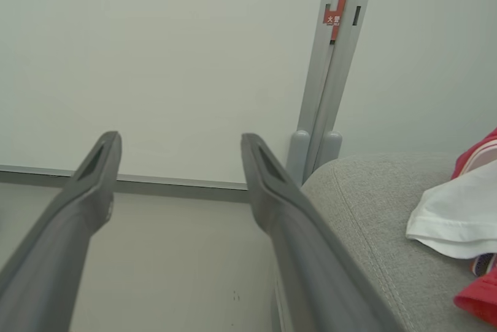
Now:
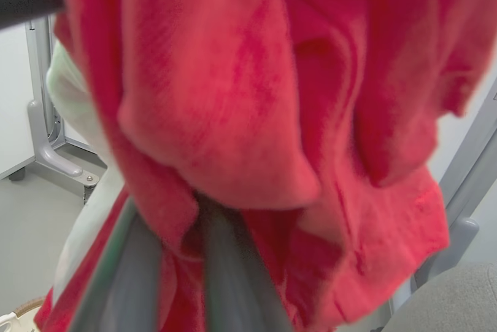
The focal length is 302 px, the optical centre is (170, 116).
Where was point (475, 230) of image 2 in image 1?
[339, 139]
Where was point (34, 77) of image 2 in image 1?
out of view
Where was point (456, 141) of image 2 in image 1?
[304, 67]
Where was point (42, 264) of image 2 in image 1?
out of view
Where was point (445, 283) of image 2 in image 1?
[306, 188]
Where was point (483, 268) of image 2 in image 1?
[330, 166]
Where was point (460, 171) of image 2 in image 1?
[314, 92]
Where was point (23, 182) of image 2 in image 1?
out of view
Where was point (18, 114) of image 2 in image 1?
out of view
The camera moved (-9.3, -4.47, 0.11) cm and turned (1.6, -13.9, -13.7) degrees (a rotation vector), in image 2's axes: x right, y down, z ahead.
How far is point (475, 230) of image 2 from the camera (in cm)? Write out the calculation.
In image 1: (339, 139)
Lens distortion: too large to triangulate
Depth ≈ 54.8 cm
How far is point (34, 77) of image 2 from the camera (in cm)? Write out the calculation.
In image 1: out of view, so can't triangulate
Depth ≈ 78.5 cm
